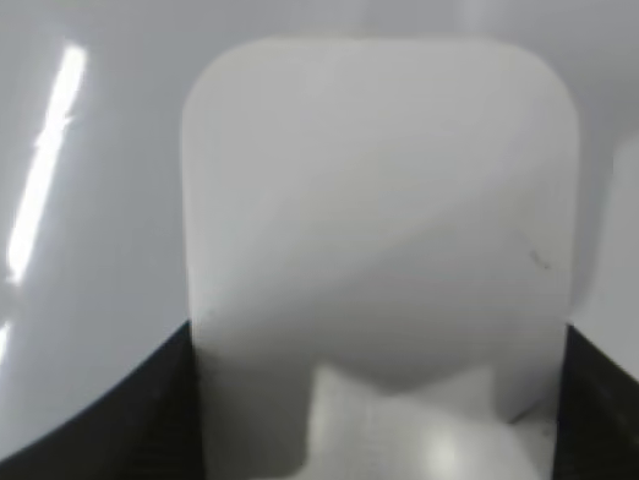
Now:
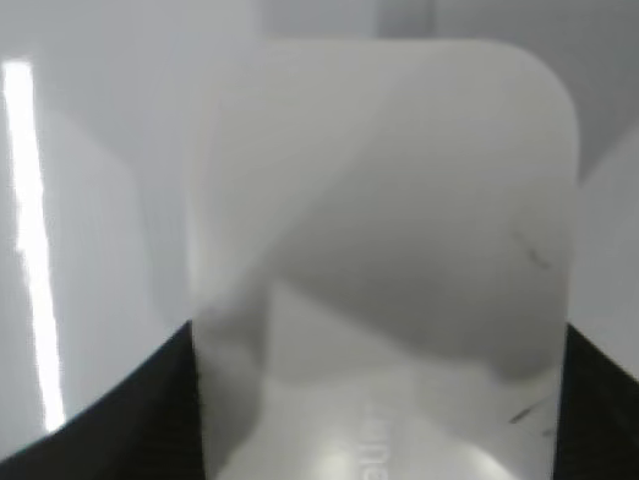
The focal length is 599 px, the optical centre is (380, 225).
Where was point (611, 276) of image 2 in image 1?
out of view
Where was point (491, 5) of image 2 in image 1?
out of view
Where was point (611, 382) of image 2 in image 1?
on the gripper
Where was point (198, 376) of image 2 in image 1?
on the gripper
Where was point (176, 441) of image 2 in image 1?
on the gripper
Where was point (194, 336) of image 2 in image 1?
on the gripper
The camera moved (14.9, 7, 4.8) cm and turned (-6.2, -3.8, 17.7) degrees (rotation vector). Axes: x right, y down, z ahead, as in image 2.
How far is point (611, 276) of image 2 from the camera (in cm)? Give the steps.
In image 1: out of view, so can't triangulate
Depth ≈ 16.2 cm
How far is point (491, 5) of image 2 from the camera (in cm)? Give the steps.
In image 1: out of view, so can't triangulate
Depth ≈ 14.1 cm
